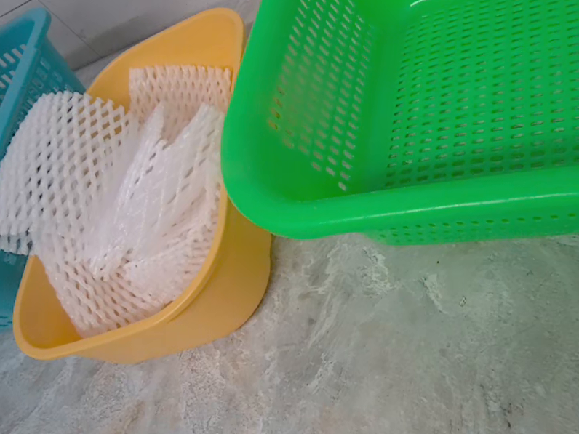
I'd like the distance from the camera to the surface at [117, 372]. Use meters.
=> 0.387
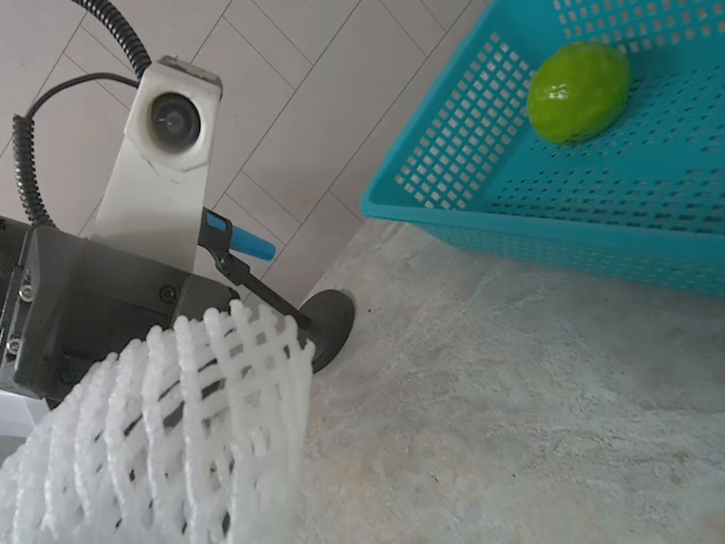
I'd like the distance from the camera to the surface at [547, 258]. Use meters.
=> 0.448
